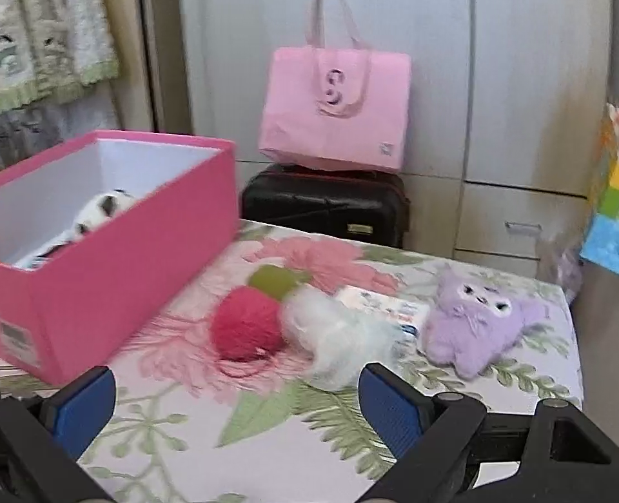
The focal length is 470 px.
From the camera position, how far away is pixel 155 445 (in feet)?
0.917

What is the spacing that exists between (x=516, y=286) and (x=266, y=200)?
0.660m

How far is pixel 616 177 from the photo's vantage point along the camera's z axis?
645mm

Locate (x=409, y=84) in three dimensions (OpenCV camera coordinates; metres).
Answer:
(0.218, -0.348, 0.954)

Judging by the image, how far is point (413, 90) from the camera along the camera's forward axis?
1.059 metres

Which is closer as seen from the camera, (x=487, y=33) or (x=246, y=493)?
(x=246, y=493)

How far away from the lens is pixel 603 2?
0.849 meters

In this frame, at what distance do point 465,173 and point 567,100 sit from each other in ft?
1.052

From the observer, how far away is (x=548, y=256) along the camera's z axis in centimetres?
113.9

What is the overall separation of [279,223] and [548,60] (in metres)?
0.738

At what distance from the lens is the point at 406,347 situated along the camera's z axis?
1.195 feet

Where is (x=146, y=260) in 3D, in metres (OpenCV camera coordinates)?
(-0.132, 0.007, 0.375)

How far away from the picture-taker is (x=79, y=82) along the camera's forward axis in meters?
1.140

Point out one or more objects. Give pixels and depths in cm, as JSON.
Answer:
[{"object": "black case", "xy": [325, 205], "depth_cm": 99.6}]

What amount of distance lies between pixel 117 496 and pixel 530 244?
1.174 meters

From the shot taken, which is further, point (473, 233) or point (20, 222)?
point (473, 233)

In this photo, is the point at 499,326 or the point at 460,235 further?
the point at 460,235

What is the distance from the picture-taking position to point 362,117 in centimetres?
98.5
